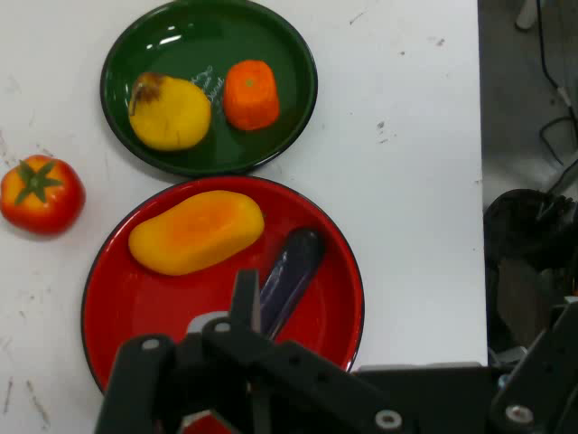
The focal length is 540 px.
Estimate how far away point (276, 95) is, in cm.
55.2
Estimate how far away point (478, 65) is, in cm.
61.1
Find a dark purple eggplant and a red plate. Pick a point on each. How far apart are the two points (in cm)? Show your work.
Dark purple eggplant: pixel (300, 258), depth ≈ 48.0 cm
Red plate: pixel (129, 300), depth ≈ 49.8 cm
Difference across the image ≈ 16.0 cm
Depth difference = 49.8 − 48.0 = 1.8 cm
Distance = √(difference across the image² + depth difference²) = √(16.0² + 1.8²) = 16.1 cm
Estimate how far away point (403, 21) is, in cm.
62.9
